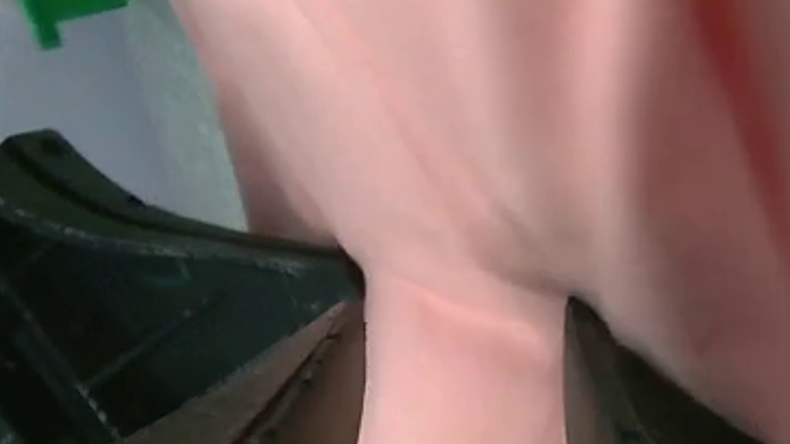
<question>Is the pink cloth at [725, 20] positioned to the left or right of the gripper in this frame?</question>
<answer>Right</answer>
